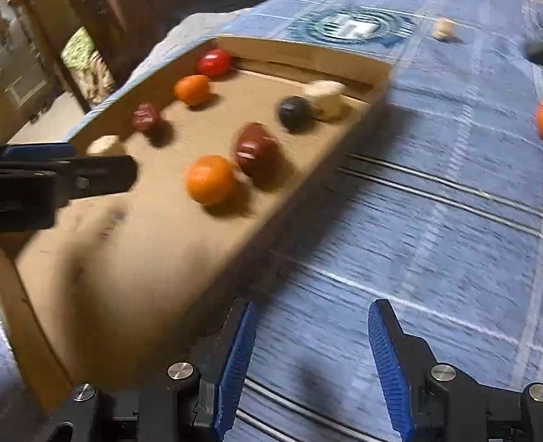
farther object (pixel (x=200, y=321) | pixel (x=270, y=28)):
pixel (x=270, y=28)
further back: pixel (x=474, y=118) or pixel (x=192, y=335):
pixel (x=474, y=118)
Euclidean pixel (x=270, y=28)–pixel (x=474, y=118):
274 millimetres
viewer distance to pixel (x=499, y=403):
60 millimetres
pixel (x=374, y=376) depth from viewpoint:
134 millimetres
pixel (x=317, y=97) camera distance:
223 millimetres
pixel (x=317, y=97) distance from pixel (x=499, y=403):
212 millimetres
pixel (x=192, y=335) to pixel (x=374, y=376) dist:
87 millimetres
